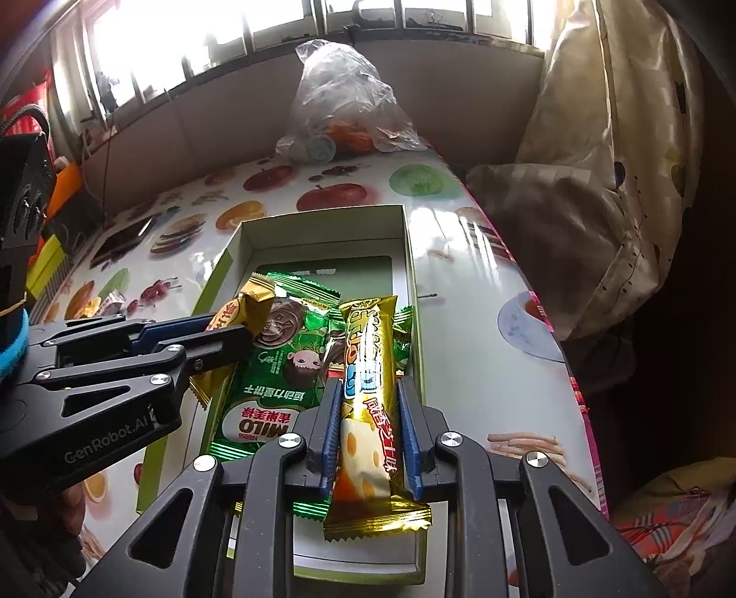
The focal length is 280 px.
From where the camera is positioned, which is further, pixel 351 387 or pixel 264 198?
pixel 264 198

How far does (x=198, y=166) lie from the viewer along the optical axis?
464 millimetres

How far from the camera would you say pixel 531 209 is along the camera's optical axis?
0.41m

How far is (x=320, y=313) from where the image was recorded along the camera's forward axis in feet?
0.59

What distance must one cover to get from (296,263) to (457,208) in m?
0.17

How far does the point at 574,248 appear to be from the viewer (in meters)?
0.37

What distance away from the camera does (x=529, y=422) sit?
5.18 inches

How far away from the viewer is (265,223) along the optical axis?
232 millimetres

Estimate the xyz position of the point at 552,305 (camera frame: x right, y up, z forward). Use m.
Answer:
(0.322, 0.012, 0.417)

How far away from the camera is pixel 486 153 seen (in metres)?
0.49

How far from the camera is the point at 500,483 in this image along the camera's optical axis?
0.202ft

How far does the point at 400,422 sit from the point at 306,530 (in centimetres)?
8.4

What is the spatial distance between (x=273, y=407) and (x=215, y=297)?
10.8cm

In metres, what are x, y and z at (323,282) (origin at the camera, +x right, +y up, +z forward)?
(-0.034, 0.024, 0.219)

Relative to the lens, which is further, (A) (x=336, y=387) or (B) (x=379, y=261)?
(B) (x=379, y=261)

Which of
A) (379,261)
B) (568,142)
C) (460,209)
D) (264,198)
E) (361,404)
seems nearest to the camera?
(361,404)

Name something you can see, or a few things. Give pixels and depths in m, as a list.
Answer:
- long gold cheese bar (370, 368): 0.113 m

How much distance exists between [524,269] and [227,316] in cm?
47.8
